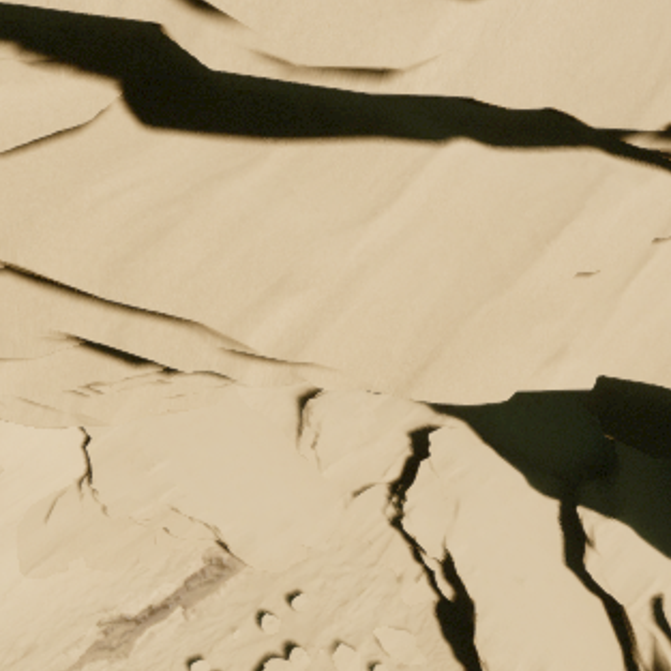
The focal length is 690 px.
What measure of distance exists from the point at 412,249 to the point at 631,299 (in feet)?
9.97

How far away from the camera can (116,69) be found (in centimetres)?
712

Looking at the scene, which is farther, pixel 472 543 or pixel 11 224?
pixel 472 543

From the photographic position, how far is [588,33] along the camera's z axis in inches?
259

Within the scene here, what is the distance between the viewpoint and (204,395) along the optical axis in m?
12.5

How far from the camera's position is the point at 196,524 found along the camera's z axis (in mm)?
18651

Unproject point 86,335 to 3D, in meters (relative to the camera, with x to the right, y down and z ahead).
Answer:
(-2.81, -0.03, 8.07)

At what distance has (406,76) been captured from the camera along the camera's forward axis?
612cm

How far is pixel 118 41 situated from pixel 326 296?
3333 millimetres

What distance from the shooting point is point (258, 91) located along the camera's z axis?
765 cm

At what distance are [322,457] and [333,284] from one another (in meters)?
13.1

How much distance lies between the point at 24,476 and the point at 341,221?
15010 mm

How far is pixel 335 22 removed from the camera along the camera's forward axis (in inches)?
221

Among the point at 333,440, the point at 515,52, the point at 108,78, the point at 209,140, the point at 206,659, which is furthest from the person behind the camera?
the point at 333,440

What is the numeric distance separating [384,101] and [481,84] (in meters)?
1.82

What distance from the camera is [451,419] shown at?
20.4 metres

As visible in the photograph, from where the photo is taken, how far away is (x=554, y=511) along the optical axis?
19.2 meters

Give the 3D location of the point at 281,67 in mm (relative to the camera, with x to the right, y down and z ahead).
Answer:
(-444, -2313, 5822)

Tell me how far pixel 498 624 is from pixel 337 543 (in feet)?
15.3

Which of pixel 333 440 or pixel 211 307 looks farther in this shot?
pixel 333 440

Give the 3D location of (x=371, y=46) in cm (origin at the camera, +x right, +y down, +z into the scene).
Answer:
(32, -246, 568)

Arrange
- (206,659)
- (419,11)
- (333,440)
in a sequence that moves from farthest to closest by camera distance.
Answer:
(333,440) > (206,659) > (419,11)

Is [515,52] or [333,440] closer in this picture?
[515,52]
